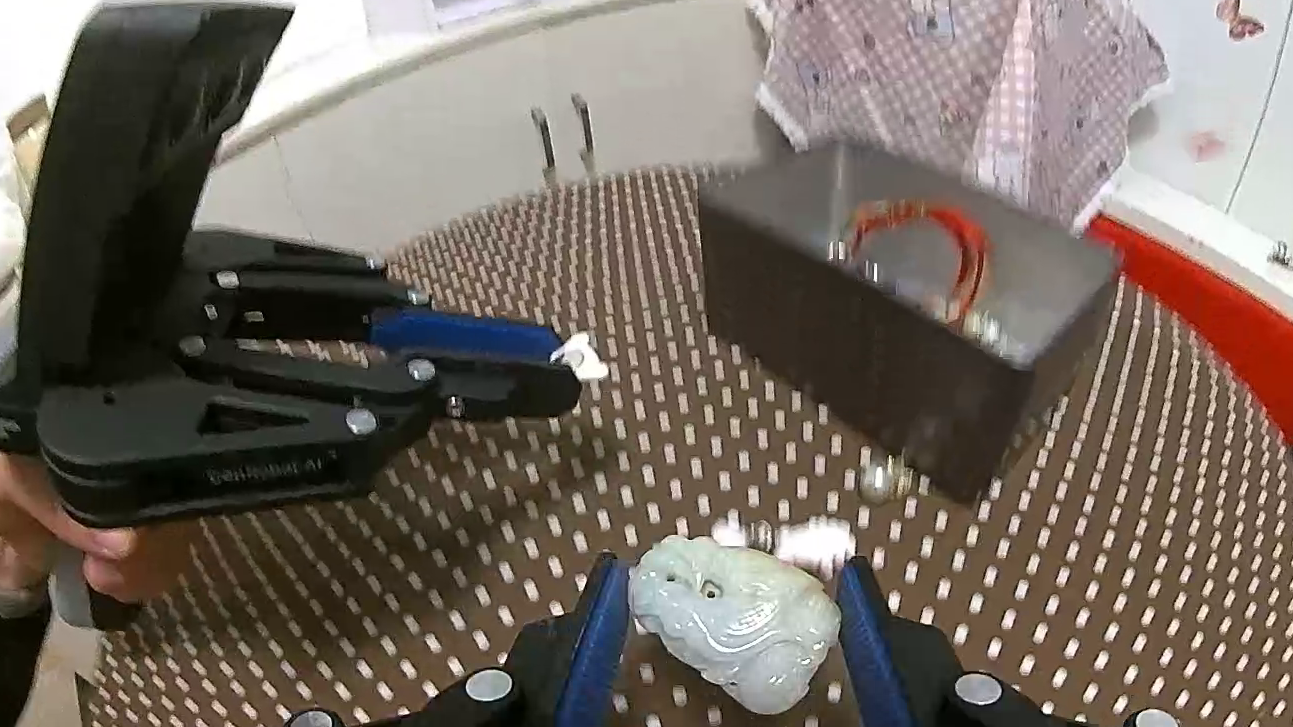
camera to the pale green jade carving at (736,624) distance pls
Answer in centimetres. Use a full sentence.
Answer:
The depth at the pale green jade carving at (736,624) is 11.3 cm.
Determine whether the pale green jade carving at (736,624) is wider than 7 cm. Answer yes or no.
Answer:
No
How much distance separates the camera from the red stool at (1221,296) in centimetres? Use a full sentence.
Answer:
The z-distance from the camera to the red stool at (1221,296) is 94.0 cm.
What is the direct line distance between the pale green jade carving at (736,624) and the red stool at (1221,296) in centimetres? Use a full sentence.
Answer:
The distance from the pale green jade carving at (736,624) to the red stool at (1221,296) is 132.6 cm.
